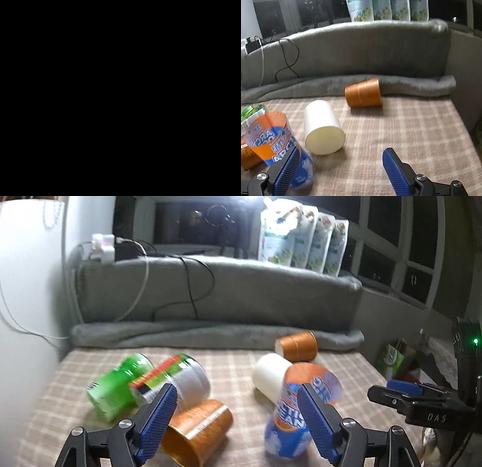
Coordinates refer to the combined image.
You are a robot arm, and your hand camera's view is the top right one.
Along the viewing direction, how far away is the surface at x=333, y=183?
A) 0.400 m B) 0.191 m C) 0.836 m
B
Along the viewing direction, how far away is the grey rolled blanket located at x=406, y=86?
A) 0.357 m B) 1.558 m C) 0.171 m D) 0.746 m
A
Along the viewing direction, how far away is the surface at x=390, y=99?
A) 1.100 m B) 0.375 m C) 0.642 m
B
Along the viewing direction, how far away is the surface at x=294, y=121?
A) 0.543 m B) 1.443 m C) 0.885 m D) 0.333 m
D
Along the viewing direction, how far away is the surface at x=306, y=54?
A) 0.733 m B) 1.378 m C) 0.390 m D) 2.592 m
C
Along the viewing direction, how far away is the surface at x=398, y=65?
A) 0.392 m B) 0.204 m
A
